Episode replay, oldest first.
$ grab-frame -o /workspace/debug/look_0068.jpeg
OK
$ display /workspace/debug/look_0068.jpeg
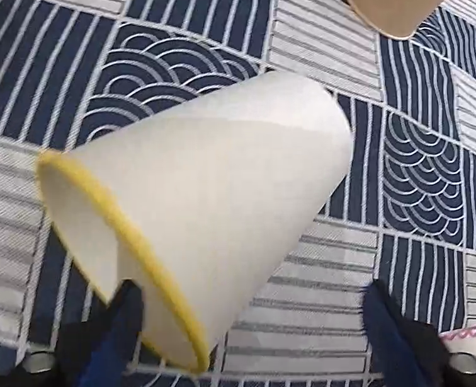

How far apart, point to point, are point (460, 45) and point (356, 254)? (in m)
0.226 metres
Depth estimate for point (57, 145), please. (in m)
0.142 metres
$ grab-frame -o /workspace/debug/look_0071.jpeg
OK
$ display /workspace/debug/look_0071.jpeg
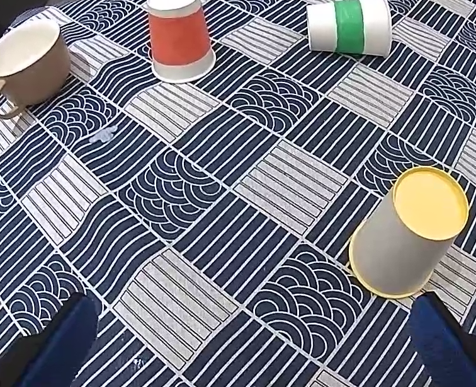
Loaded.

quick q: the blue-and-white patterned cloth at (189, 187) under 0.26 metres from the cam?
Nope
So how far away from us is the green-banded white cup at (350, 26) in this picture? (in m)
0.380 metres
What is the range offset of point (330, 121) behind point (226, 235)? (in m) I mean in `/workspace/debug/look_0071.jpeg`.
0.056 metres
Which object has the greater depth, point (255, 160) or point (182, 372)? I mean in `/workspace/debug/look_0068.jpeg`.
Point (182, 372)
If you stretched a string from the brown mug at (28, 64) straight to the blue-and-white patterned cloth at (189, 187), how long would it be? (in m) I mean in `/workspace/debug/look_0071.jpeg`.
0.219 metres
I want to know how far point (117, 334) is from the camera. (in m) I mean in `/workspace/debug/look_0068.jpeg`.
0.090 metres
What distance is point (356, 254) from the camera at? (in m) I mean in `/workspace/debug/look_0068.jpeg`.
0.181 metres
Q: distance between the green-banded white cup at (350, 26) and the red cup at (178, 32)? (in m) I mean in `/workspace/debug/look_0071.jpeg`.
0.182 metres
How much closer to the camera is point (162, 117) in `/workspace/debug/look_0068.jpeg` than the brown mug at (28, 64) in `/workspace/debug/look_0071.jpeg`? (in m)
0.247 metres
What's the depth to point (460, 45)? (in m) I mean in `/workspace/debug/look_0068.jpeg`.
0.276 metres
